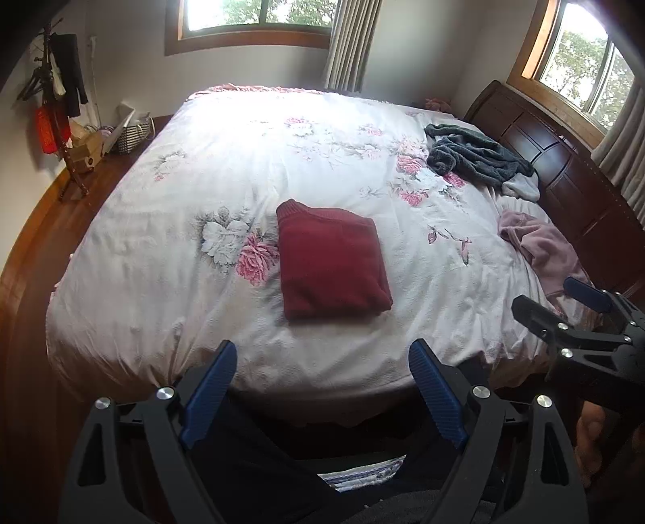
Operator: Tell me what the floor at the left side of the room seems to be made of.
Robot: The floor seems to be made of polished wood.
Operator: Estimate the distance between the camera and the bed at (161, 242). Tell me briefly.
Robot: 504mm or so.
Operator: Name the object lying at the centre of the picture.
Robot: A folded dark red cloth garment
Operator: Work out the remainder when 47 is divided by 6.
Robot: The remainder is 5
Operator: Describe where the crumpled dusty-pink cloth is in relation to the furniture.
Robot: The dusty-pink cloth is on the bed, next to the headboard.
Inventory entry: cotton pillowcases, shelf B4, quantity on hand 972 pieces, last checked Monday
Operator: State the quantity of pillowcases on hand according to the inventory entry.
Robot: There are 972 pieces on hand.
